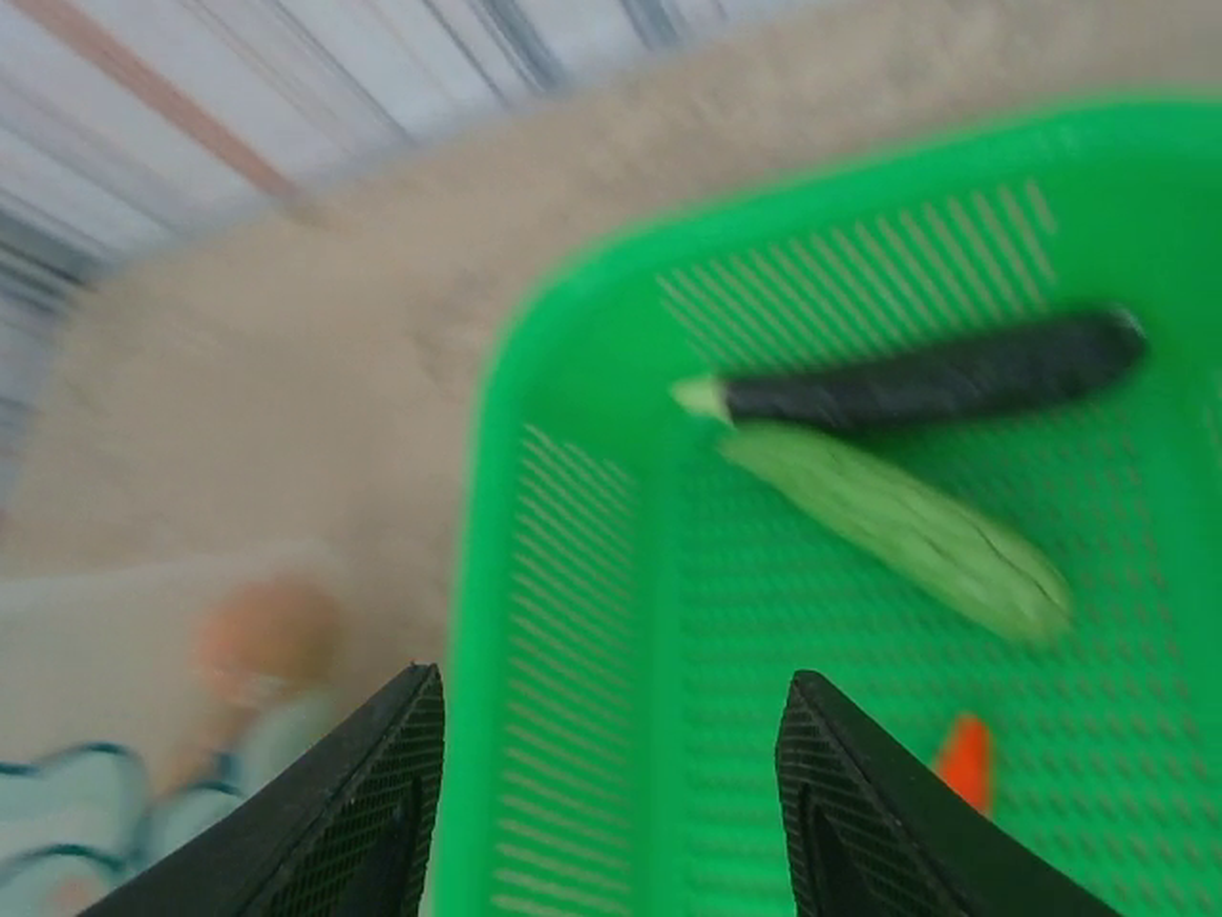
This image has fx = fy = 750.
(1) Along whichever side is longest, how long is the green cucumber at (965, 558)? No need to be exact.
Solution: 0.13 metres
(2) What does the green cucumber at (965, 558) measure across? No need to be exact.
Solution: 0.03 metres
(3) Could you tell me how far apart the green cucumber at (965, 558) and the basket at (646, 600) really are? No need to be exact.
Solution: 0.13 metres
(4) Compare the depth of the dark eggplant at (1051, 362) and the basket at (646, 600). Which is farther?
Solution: The basket
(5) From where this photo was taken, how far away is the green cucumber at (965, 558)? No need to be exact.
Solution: 0.24 metres
